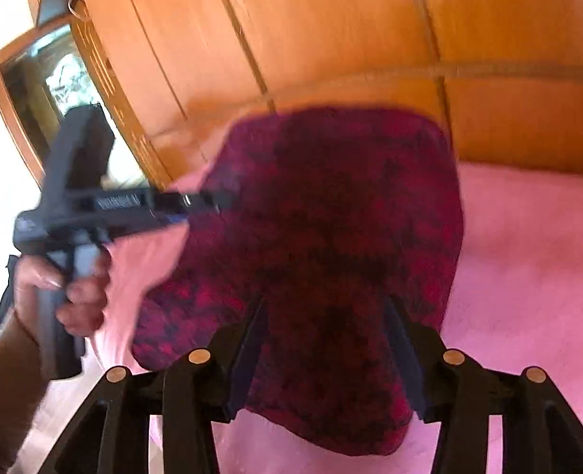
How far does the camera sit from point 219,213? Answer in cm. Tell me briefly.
The z-distance from the camera to point 219,213 is 25.0 centimeters.

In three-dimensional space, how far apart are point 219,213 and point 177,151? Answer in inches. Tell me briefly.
Taking depth into account, point 219,213 and point 177,151 are 34.8 inches apart.

